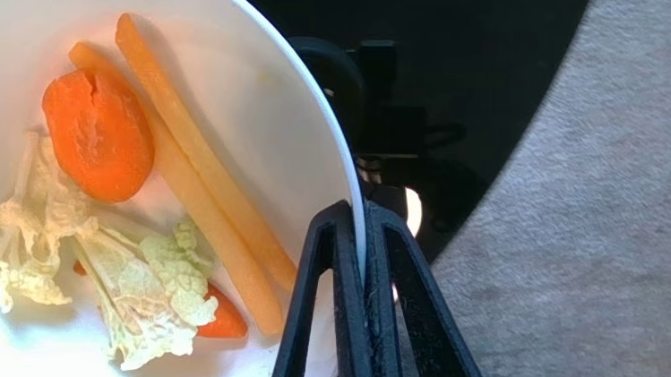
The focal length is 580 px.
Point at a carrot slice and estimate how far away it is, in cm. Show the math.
Location: (91, 107)
Endpoints: (78, 70), (121, 200)
Span in the image = sqrt((121 - 78)^2 + (200 - 70)^2) = 137 px
Real span ≈ 3.5 cm
Distance = focal length * real span / span in the image = 580 * 3.5 / 137 = 14.8 cm
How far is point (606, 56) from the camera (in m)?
0.686
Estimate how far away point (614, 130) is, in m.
0.710
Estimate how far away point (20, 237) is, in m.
0.160
